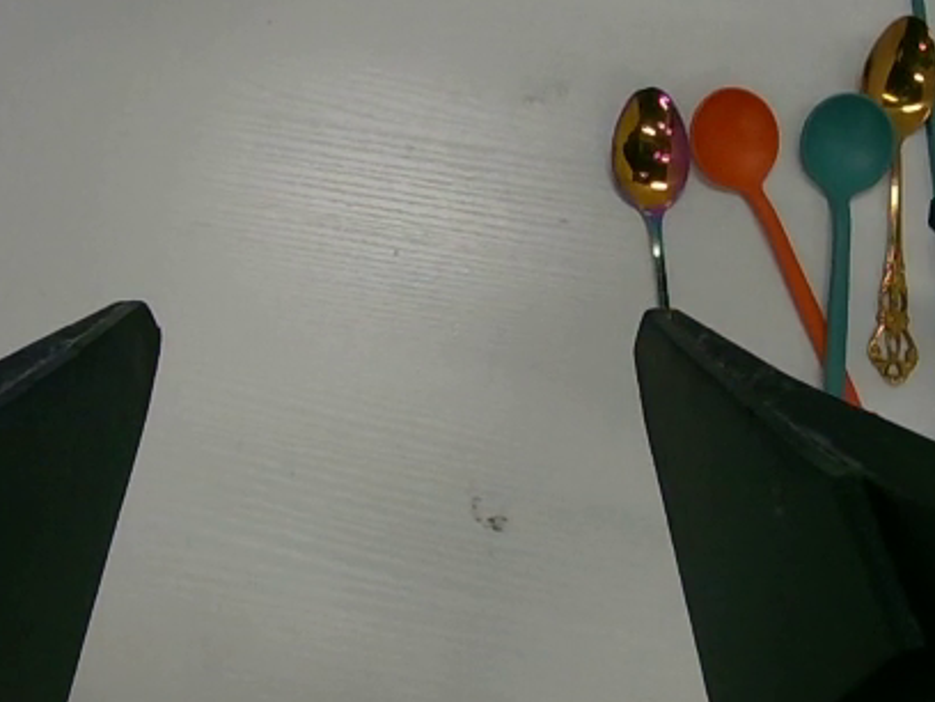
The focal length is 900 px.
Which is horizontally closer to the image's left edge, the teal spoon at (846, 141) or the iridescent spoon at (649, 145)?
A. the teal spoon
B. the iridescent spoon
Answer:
B
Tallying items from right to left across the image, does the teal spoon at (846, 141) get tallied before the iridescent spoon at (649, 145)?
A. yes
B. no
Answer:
A
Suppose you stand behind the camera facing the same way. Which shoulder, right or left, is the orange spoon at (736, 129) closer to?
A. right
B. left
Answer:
A
